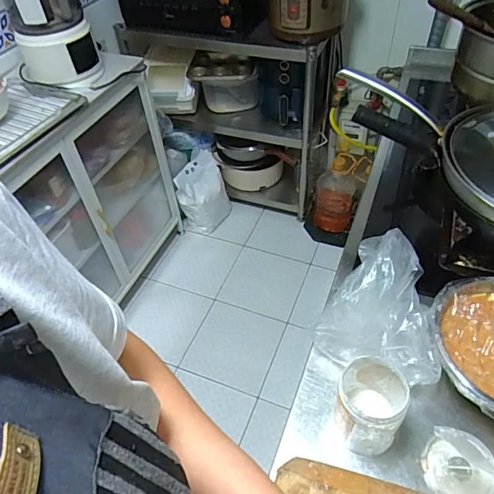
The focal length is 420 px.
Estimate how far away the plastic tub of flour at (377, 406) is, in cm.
54.6
